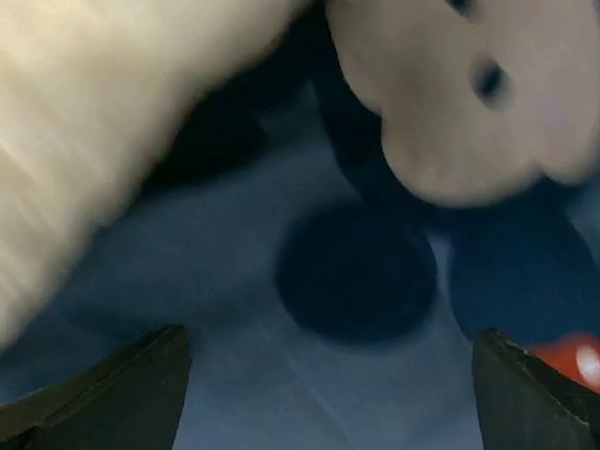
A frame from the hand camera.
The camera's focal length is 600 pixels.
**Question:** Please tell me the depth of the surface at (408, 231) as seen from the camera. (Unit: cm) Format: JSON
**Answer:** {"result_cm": 17.3}

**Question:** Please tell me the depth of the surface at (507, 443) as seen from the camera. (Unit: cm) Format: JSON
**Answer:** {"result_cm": 11.1}

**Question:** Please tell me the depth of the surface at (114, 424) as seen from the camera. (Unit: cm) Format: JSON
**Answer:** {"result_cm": 10.5}

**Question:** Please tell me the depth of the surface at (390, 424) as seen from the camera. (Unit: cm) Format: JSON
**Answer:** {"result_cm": 19.4}

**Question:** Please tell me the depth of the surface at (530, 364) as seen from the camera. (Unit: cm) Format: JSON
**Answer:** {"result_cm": 11.0}

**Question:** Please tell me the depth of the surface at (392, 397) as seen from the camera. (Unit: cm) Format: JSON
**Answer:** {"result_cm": 19.1}

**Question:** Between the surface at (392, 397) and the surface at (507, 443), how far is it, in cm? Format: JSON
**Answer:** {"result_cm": 8.1}

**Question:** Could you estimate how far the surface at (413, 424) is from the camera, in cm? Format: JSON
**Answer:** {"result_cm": 19.2}

